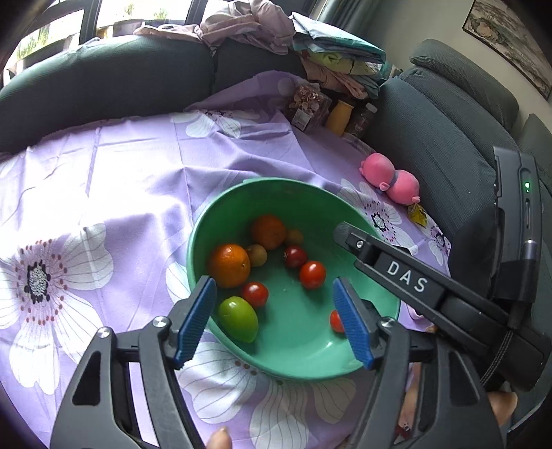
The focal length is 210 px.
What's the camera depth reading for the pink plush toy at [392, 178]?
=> 46.4 centimetres.
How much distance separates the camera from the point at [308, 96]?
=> 47.2 centimetres.
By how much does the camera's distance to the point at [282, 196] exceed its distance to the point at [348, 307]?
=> 15.4 centimetres.
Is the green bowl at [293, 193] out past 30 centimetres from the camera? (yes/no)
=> No.
